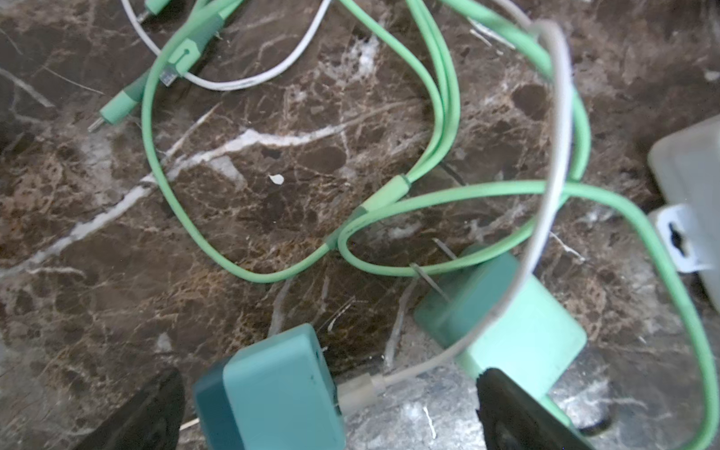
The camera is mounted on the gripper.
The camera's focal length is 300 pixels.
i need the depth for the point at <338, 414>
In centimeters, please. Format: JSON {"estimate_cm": 11.1}
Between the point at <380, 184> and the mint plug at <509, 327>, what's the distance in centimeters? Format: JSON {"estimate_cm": 7.1}
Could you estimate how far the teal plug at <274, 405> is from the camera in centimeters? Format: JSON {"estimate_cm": 10.4}
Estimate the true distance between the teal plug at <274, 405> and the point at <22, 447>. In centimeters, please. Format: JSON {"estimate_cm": 11.8}
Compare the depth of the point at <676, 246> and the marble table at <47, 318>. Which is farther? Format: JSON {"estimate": "point at <676, 246>"}
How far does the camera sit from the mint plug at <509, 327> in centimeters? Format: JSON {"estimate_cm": 11.2}
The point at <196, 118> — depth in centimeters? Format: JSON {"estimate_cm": 12.9}
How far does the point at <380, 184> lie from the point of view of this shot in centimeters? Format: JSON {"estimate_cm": 13.6}
